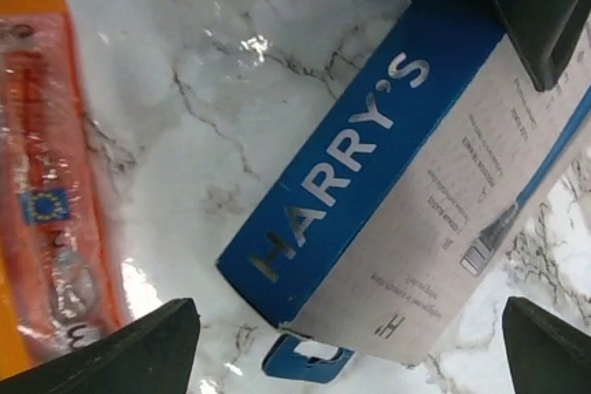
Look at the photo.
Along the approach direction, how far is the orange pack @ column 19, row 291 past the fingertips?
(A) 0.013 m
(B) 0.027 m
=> B
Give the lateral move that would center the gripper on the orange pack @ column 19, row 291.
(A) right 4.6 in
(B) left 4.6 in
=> B
